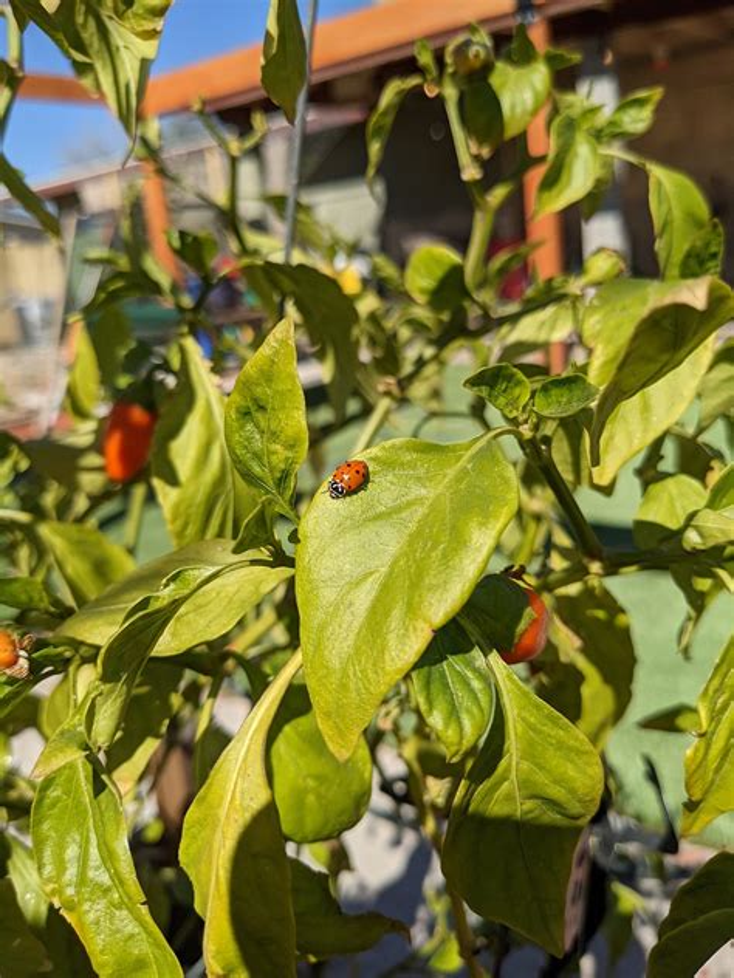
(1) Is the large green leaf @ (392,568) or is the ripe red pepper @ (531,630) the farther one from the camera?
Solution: ripe red pepper
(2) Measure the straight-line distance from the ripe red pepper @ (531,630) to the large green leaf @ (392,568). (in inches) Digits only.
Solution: 2.0
